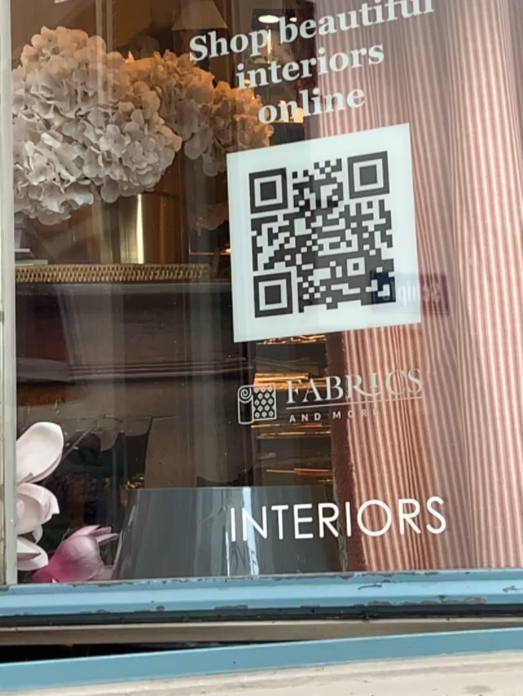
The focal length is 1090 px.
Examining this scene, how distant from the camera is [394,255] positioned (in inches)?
43.0

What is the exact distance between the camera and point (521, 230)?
45.2 inches

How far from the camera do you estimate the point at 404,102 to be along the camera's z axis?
1263 mm

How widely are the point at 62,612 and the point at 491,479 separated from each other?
18.7 inches

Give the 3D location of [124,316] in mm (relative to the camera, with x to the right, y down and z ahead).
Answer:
(-188, -43, 1519)

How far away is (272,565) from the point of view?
46.5 inches

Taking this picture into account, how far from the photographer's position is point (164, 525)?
1.20 m

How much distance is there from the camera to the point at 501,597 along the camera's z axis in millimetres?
964

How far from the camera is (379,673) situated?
77 centimetres

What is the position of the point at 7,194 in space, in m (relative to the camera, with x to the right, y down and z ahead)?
(-0.30, -0.18, 1.31)

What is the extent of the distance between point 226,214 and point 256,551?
37 centimetres

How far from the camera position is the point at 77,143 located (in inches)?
57.8

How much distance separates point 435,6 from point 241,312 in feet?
1.40

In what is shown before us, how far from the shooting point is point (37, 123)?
147 centimetres

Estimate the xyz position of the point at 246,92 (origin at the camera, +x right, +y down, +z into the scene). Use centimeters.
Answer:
(-2, -29, 122)
